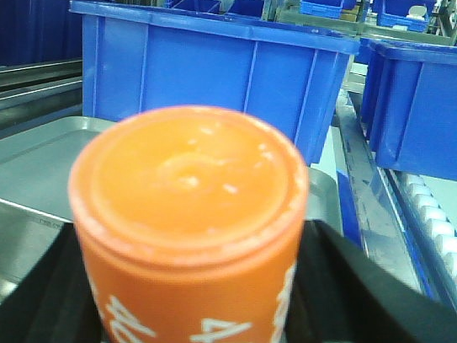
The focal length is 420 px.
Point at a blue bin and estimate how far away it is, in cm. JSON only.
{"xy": [278, 72], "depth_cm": 48.8}
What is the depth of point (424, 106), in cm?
57.5
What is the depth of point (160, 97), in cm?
54.1
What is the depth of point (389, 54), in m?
0.579
